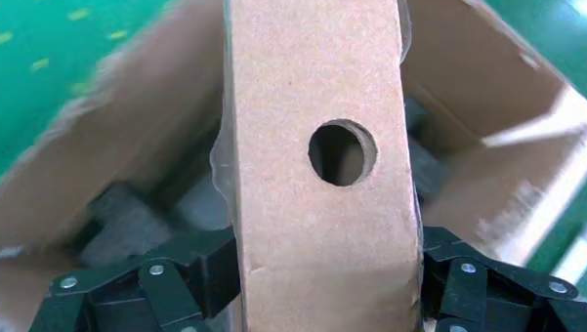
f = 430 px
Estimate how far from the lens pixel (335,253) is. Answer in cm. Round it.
Approximately 12 cm.
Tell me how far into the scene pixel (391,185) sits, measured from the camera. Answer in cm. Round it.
About 12 cm.
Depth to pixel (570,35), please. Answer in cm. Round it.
It's about 55 cm away.
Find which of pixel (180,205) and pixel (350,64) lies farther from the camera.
Farther: pixel (180,205)
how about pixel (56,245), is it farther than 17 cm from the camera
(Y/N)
Y
